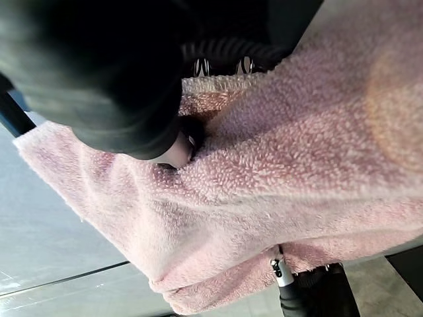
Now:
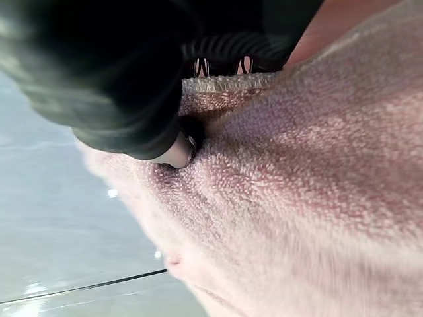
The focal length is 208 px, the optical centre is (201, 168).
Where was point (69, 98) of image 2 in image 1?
on the gripper
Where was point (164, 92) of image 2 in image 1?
on the gripper
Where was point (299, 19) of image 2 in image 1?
on the gripper
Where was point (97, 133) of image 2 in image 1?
on the gripper
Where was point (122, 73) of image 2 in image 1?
on the gripper
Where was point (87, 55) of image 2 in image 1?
on the gripper
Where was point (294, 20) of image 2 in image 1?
on the gripper
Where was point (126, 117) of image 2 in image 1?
on the gripper
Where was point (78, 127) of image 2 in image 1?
on the gripper
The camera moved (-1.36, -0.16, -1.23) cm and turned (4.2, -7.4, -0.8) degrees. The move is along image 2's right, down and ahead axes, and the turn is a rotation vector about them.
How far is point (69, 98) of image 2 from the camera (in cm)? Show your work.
In image 1: it moves with the camera, so can't triangulate
Depth ≈ 5.1 cm
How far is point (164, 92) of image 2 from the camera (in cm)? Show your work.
In image 1: it moves with the camera, so can't triangulate
Depth ≈ 7.0 cm
